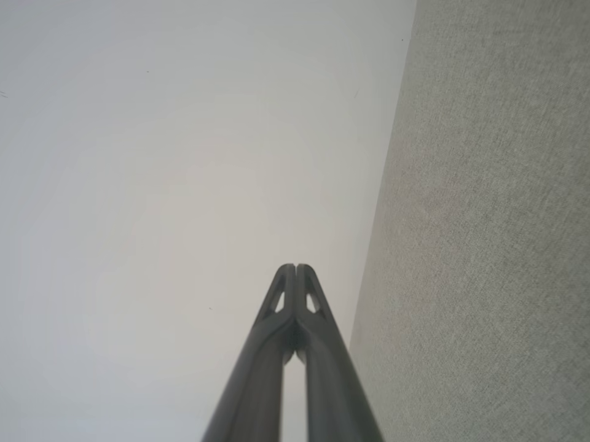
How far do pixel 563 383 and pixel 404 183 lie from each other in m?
0.21

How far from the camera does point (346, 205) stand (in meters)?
0.59

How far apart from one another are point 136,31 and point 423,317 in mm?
535

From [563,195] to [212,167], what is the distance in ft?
1.58

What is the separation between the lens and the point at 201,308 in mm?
650

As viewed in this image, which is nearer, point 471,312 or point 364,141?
point 471,312

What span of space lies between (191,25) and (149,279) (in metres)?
0.47

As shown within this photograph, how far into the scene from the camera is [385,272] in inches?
14.46

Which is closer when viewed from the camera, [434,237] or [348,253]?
[434,237]

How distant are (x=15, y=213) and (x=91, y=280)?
6.96 inches

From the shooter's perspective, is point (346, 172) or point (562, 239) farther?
point (346, 172)

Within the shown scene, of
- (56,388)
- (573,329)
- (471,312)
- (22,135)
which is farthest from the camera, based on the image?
(56,388)

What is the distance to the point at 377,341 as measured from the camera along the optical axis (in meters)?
0.40

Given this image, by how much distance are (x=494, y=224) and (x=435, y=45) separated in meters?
0.17

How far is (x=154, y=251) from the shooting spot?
58.4 cm

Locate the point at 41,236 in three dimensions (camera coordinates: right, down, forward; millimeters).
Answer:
(-470, 29, 544)

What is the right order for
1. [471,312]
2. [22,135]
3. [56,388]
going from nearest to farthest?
[471,312]
[22,135]
[56,388]

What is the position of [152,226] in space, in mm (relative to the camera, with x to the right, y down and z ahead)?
(-268, 11, 561)

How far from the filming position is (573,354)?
0.13 metres

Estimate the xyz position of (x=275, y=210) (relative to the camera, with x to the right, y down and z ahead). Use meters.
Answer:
(-0.038, -0.021, 0.575)

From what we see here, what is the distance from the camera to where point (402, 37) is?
18.97 inches

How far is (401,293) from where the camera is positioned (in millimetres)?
312

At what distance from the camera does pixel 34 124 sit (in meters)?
0.47
